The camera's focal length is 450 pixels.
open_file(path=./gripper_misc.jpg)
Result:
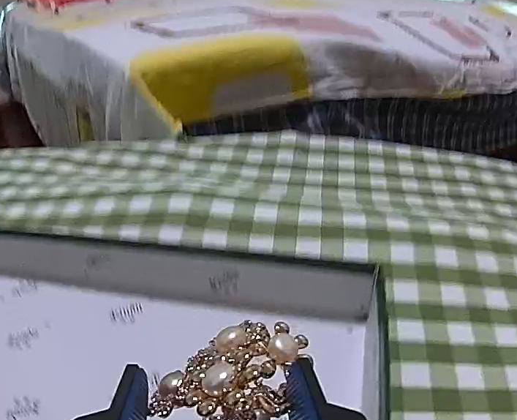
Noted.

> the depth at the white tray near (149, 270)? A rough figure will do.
9 inches
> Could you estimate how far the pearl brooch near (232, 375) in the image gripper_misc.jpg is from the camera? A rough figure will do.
4 inches
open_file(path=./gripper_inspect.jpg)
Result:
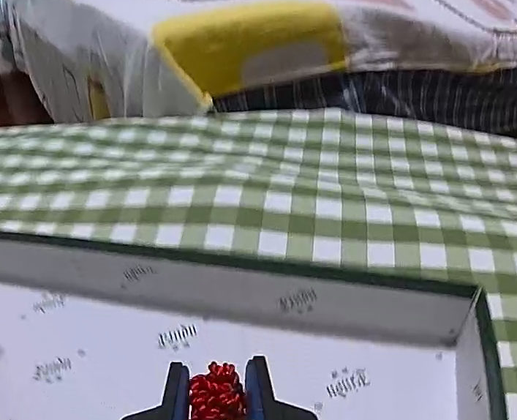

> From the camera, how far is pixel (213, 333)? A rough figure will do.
7 inches
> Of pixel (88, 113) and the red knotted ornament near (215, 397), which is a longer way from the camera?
Pixel (88, 113)
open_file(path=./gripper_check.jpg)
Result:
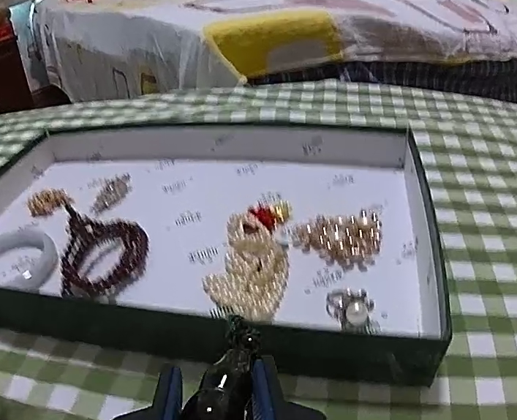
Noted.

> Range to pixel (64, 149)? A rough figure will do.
15 inches
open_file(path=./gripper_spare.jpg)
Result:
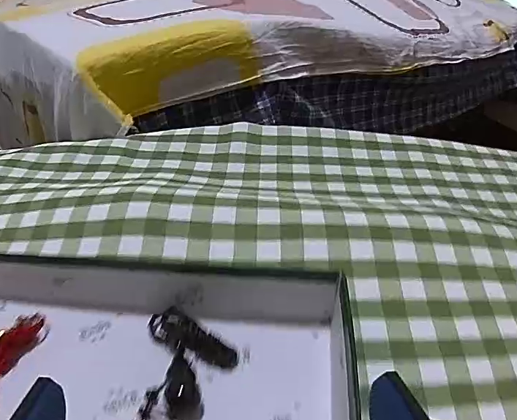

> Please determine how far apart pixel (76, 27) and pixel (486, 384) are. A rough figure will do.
23 inches
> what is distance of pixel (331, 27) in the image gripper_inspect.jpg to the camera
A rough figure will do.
18 inches
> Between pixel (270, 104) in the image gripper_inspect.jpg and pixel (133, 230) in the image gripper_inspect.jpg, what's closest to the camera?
Pixel (133, 230) in the image gripper_inspect.jpg
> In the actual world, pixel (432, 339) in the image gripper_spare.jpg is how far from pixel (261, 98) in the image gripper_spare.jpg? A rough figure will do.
16 inches
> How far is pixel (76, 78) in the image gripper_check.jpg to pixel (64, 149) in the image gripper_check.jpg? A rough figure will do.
42 inches
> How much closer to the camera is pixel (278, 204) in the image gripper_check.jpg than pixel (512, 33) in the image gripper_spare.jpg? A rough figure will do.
27 inches
